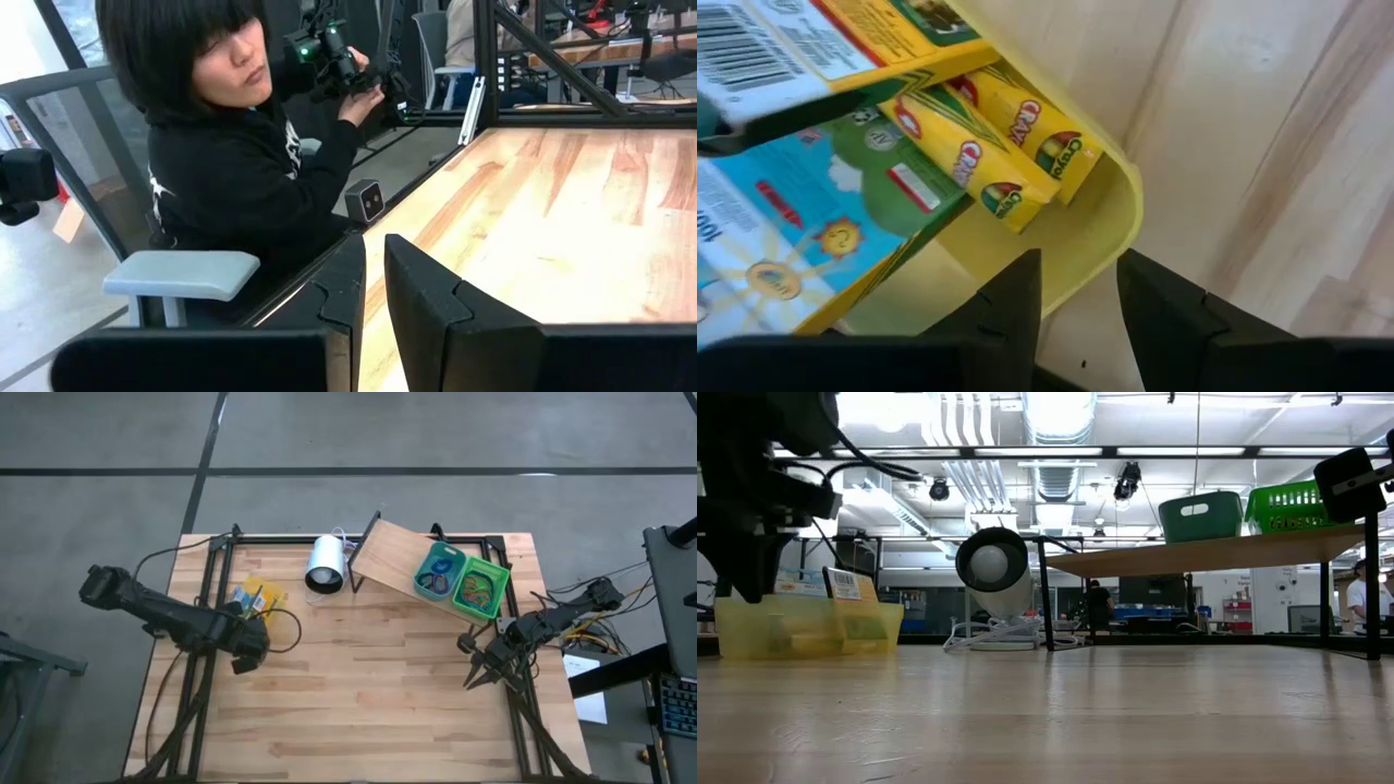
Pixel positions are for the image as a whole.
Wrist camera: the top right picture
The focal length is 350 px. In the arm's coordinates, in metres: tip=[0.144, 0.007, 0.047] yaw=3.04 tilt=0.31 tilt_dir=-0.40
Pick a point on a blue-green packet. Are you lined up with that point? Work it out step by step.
Blue-green packet: pixel (795, 239)
Spot straight below the gripper: (1106, 214)
Gap right in the picture ≈ -0.097 m
Gap up in the picture ≈ 0.003 m
Picture right, in the arm's axes = (cos(yaw), sin(yaw)) = (cos(3.04), sin(3.04)) = (-0.995, 0.101)
Picture up, in the arm's axes = (-sin(yaw), cos(yaw)) = (-0.101, -0.995)
Move = gap right · picture right + gap up · picture up = -0.097 · (-0.995, 0.101) + 0.003 · (-0.101, -0.995) = (0.096, -0.013) m
Goal = tip + move = (0.144, 0.007) + (0.096, -0.013) = (0.240, -0.006) m
Distance to move = √(0.096² + (-0.013)²) = 0.097 m
Lined up (within 0.02 m)? 0.097 ≥ 0.02, so no
